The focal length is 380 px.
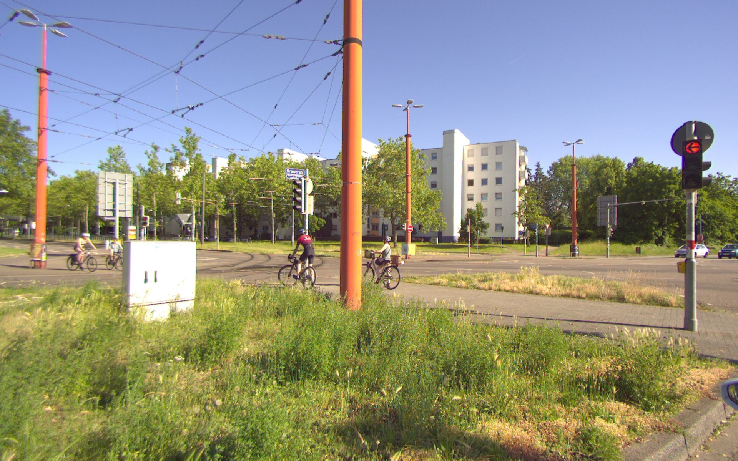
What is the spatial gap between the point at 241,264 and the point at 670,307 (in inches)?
786

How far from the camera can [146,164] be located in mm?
50077

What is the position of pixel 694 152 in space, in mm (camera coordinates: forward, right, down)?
(6369, 5436, -1306)

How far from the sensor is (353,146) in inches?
301

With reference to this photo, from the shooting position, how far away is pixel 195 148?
1830 inches

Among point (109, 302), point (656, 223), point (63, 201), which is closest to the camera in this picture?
point (109, 302)

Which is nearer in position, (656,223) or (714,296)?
(714,296)

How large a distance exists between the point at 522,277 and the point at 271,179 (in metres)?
46.4

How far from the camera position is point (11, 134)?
55343mm

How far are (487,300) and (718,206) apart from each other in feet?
242

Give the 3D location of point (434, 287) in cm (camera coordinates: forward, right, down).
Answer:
(1144, 188, 157)

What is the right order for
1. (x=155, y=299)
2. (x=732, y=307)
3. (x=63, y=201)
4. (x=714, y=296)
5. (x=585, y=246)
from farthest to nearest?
(x=63, y=201) > (x=585, y=246) > (x=714, y=296) > (x=732, y=307) > (x=155, y=299)

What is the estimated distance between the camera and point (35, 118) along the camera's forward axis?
19868 millimetres

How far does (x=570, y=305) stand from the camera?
8481 millimetres

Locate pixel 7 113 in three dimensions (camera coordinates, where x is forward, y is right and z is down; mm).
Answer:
(54253, -52193, -16469)

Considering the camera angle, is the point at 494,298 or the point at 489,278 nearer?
the point at 494,298

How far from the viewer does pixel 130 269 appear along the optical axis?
21.2 ft

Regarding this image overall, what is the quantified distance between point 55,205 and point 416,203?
66579 mm

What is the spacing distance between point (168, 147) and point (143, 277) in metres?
43.4

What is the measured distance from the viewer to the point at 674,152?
6840 millimetres

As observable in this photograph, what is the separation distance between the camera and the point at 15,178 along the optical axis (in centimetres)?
5427

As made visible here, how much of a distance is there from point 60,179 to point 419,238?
67.2m

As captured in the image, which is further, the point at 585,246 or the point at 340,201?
the point at 585,246
